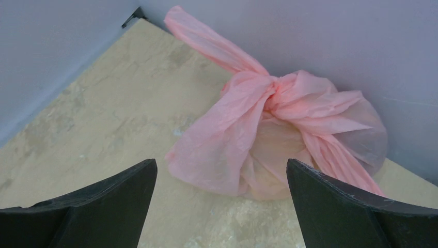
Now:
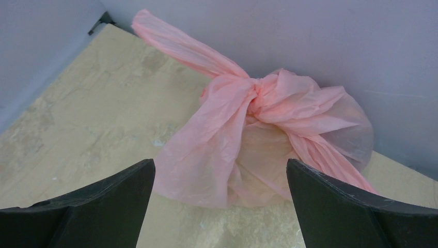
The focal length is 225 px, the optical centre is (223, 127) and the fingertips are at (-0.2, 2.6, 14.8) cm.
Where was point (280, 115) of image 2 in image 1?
[295, 112]
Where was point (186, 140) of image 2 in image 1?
[205, 128]
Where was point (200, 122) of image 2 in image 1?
[220, 112]
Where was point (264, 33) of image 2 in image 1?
[288, 35]
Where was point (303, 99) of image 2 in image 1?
[320, 100]
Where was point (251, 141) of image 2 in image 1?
[265, 136]
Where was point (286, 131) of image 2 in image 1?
[301, 129]
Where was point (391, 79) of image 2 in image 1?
[411, 87]
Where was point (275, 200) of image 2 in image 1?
[283, 194]
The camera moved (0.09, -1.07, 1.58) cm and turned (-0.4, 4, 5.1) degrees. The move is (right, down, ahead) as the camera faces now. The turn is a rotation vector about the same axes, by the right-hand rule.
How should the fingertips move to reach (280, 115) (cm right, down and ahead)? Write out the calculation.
Match in image 1: (295, 112)
Lens distortion: small, but the shift is too small to rely on once the turn is undone
Depth: about 22.5 cm
Right of the camera = (x - centre x) * depth / focal length = (280 - 223) * 22.5 / 225 = 5.7 cm
Down from the camera = (y - centre y) * depth / focal length = (115 - 127) * 22.5 / 225 = -1.2 cm
Offset = (right, down, depth) - fingertips = (5.7, -1.2, 22.5) - (-0.2, 2.6, 14.8) = (5.9, -3.8, 7.7) cm
Between the fingers? no
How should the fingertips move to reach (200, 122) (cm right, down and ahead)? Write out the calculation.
Match in image 1: (220, 112)
Lens distortion: small
Corrected for the turn = (220, 112) rotated by (0.4, -4, -5.1) degrees = (203, 111)
Shift in y = 111 - 122 = -11 px
Pixels from centre = 111 - 127 = -16 px
Depth = (focal length * move down - pixels from centre * move ahead) / shift = (225 * (-1.07) - (-16) * 1.58) / (-11) = (-240.75 - (-25.28)) / (-11) = -215.47 / (-11) = 19.6 cm
Right of the camera = (x - centre x) * depth / focal length = (200 - 223) * 19.6 / 225 = -2.0 cm
Down from the camera = (y - centre y) * depth / focal length = (122 - 127) * 19.6 / 225 = -0.4 cm
Offset = (right, down, depth) - fingertips = (-2.0, -0.4, 19.6) - (-0.2, 2.6, 14.8) = (-1.8, -3.0, 4.8) cm
Between the fingers? no
